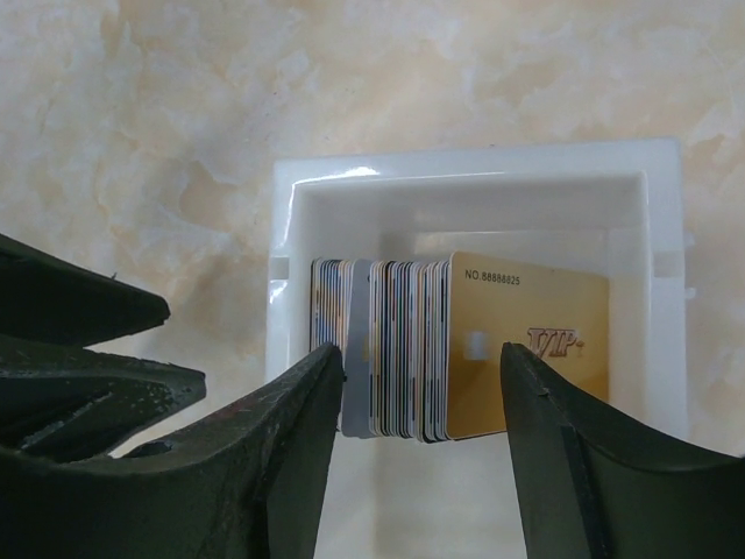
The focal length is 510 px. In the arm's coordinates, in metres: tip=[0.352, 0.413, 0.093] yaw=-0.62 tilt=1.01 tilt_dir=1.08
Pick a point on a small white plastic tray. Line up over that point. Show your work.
Small white plastic tray: pixel (568, 206)
Going straight down, the gripper lands at: (424, 352)
Error right in the image ≈ 0.043 m
Error up in the image ≈ 0.046 m
Image right, in the arm's axes = (cos(yaw), sin(yaw)) = (cos(-0.62), sin(-0.62)) = (0.814, -0.581)
Image up, in the arm's axes = (-sin(yaw), cos(yaw)) = (0.581, 0.814)
Move = error right × image right + error up × image up = 0.043 × (0.814, -0.581) + 0.046 × (0.581, 0.814) = (0.062, 0.012) m
Goal = tip + move = (0.352, 0.413) + (0.062, 0.012) = (0.414, 0.425) m
Length of the move = √(0.062² + 0.012²) = 0.063 m
Already lined up (within 0.02 m)? 0.063 ≥ 0.02, so no
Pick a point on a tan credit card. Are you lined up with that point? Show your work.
Tan credit card: pixel (533, 305)
Going straight down, the gripper lands at: (424, 352)
Error right in the image ≈ 0.033 m
Error up in the image ≈ 0.016 m
Image right, in the arm's axes = (cos(yaw), sin(yaw)) = (cos(-0.62), sin(-0.62)) = (0.814, -0.581)
Image up, in the arm's axes = (-sin(yaw), cos(yaw)) = (0.581, 0.814)
Move = error right × image right + error up × image up = 0.033 × (0.814, -0.581) + 0.016 × (0.581, 0.814) = (0.036, -0.006) m
Goal = tip + move = (0.352, 0.413) + (0.036, -0.006) = (0.388, 0.407) m
Length of the move = √(0.036² + (-0.006)²) = 0.036 m
Lined up (within 0.02 m)? 0.036 ≥ 0.02, so no
